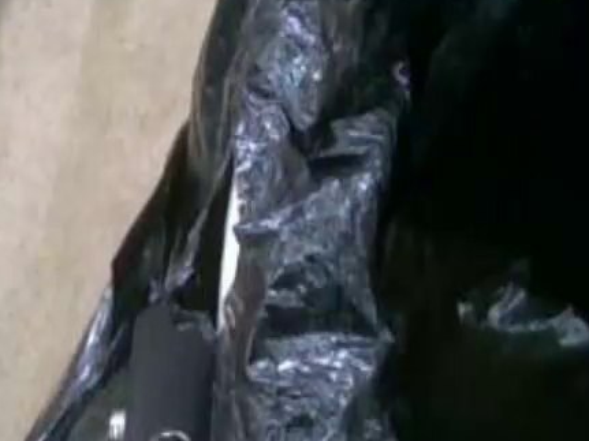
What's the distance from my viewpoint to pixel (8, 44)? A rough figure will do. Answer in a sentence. From where the picture was taken, pixel (8, 44) is about 659 millimetres away.
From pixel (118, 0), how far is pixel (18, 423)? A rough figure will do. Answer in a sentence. The estimated distance from pixel (18, 423) to pixel (118, 0) is 348 millimetres.
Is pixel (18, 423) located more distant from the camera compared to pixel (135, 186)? No
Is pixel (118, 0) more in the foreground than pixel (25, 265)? No
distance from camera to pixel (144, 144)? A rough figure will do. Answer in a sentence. The distance between the lens and pixel (144, 144) is 585 millimetres.
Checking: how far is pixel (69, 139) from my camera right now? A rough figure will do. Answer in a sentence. The distance from the camera to pixel (69, 139) is 593 millimetres.
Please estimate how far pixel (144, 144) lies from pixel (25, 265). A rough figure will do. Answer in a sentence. Pixel (25, 265) lies at a distance from pixel (144, 144) of about 132 millimetres.
